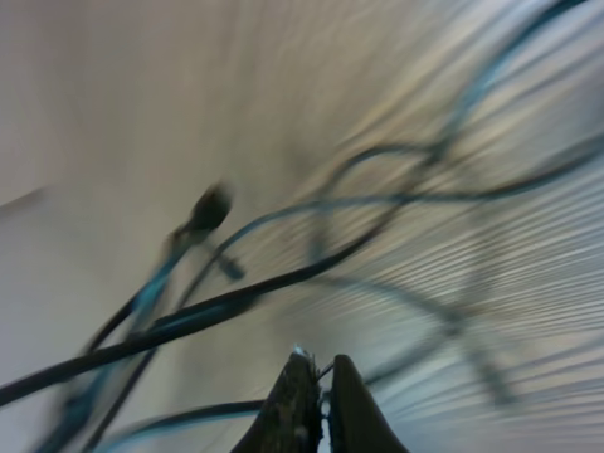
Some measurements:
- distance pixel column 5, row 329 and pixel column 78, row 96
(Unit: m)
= 0.569
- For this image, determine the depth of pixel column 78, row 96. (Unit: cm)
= 44.8
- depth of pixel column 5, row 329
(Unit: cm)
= 79.2
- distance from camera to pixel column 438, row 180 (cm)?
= 20.9
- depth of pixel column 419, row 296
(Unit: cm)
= 26.9
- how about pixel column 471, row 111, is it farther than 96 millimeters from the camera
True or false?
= true
